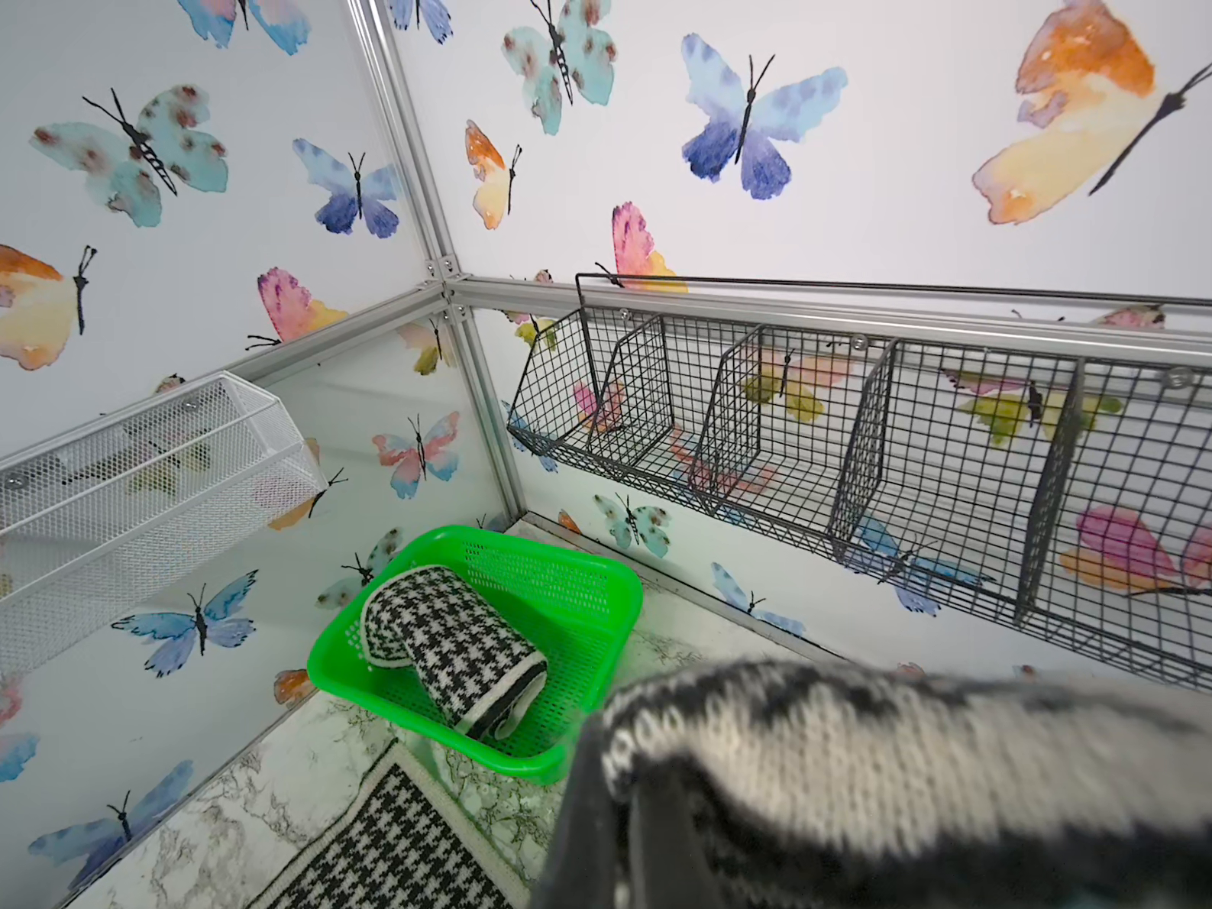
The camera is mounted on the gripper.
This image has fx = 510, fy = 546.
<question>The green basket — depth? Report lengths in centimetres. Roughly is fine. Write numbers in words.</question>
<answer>Seventy-one centimetres.</answer>
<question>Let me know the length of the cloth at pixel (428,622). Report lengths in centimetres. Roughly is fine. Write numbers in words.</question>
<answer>Twenty-four centimetres.</answer>
